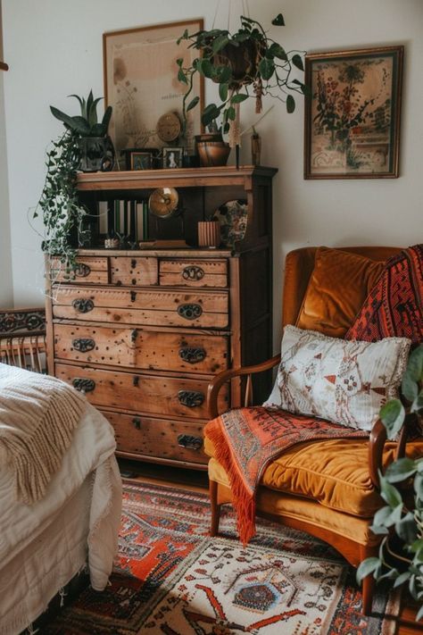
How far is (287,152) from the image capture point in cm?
342

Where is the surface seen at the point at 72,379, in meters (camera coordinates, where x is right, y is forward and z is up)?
(-0.71, 3.54, -0.32)

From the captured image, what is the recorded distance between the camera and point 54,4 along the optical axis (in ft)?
12.5

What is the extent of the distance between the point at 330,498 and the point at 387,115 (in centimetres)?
182

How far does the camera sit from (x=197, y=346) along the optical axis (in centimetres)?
322

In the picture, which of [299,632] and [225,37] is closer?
[299,632]

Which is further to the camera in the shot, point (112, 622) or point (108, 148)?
point (108, 148)

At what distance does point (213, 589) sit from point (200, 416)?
3.09 feet

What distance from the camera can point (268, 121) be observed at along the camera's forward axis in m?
3.43

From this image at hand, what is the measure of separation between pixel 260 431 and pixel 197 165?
55.7 inches

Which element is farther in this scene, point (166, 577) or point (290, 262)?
point (290, 262)

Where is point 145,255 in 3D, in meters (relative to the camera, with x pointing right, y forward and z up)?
(-0.32, 3.27, 0.29)

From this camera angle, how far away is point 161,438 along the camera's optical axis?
337 centimetres

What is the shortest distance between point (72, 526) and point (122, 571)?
18.8 inches

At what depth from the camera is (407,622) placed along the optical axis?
2287mm

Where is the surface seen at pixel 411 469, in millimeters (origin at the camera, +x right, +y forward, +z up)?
(393, 1352, -298)

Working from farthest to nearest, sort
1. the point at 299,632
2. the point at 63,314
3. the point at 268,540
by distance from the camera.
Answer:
the point at 63,314 > the point at 268,540 > the point at 299,632

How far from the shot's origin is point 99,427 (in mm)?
2252

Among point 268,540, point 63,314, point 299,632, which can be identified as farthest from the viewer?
point 63,314

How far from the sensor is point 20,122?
13.1ft

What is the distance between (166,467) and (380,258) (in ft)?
5.03

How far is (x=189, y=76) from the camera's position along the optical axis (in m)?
3.52

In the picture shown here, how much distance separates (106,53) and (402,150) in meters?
1.66
